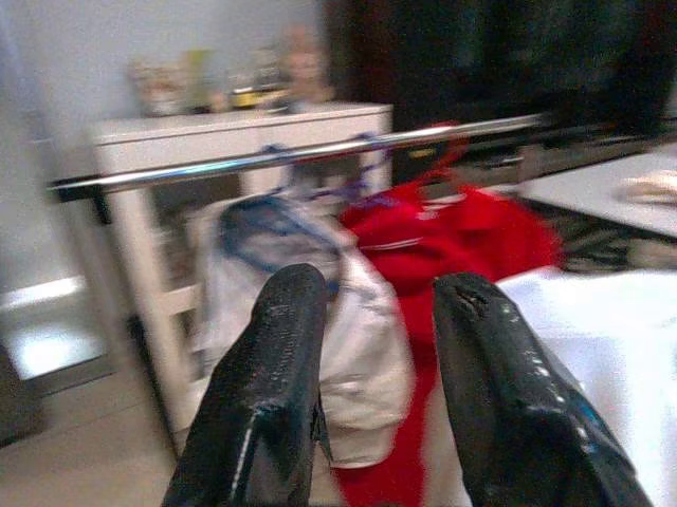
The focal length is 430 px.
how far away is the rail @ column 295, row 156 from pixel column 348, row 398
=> 328 mm
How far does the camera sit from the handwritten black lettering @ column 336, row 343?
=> not in the image
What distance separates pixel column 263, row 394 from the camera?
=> 59 mm
